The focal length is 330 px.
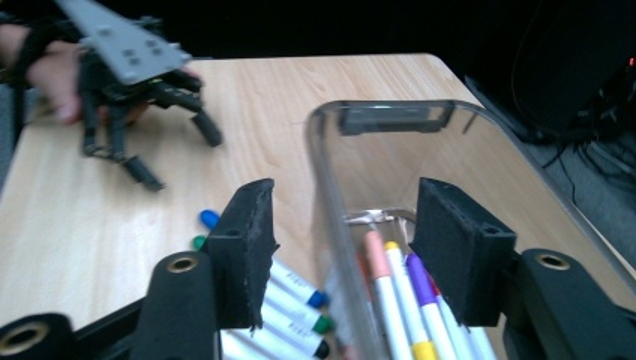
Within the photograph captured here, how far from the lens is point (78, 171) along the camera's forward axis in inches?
12.69

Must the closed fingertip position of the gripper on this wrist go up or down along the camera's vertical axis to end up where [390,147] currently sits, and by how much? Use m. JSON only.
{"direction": "up", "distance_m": 0.035}

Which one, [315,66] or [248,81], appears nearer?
[248,81]

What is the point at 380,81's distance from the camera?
0.502 meters

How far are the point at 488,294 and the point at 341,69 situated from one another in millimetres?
477

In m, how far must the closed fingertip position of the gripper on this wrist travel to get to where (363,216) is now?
0.231

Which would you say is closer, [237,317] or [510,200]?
[237,317]

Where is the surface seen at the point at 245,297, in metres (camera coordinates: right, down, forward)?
(-0.015, 0.025, 0.070)

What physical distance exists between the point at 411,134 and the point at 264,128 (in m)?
0.192

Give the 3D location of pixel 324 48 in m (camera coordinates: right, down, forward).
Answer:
(0.031, -0.549, 1.359)

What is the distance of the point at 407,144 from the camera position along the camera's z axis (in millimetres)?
287

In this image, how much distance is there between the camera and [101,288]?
10.13 inches

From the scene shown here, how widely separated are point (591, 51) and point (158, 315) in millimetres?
1634

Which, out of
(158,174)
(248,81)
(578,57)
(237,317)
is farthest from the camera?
(578,57)

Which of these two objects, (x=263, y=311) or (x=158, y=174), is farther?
(x=158, y=174)

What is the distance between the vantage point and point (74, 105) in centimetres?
28.0

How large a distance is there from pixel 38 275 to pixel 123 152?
116 millimetres

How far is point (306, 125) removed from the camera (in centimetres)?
22.7

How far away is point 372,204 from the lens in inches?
13.72

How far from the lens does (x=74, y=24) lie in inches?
11.07

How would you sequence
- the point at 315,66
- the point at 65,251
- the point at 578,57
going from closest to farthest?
the point at 65,251, the point at 315,66, the point at 578,57

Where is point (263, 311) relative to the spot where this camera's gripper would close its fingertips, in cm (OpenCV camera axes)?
(-5.1, 9.6, 14.1)

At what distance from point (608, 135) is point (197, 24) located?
1.910 metres

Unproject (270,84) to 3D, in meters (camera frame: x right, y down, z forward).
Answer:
(-0.065, -0.134, 0.457)

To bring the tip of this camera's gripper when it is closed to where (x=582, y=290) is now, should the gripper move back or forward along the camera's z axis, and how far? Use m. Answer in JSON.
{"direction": "back", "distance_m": 0.058}

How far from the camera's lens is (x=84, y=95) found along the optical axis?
0.901ft

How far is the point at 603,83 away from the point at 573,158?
0.382m
